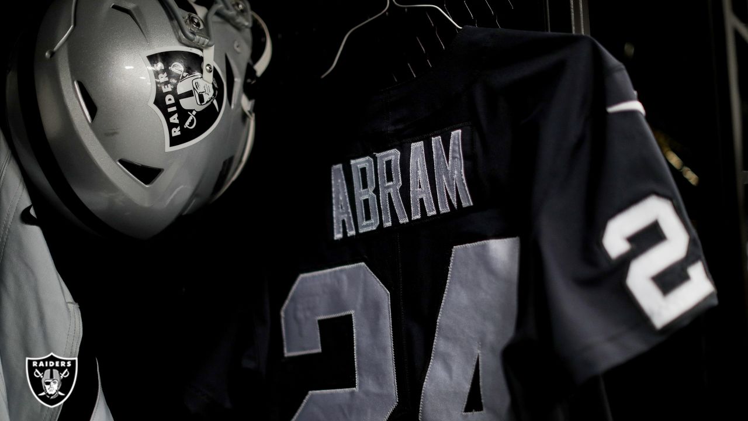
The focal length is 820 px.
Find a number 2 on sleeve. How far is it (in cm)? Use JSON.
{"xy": [657, 259], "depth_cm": 67.0}
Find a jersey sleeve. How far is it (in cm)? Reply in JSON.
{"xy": [612, 231], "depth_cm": 68.1}
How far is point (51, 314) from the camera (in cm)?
81.9
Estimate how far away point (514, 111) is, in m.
0.77
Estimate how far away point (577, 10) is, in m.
0.82
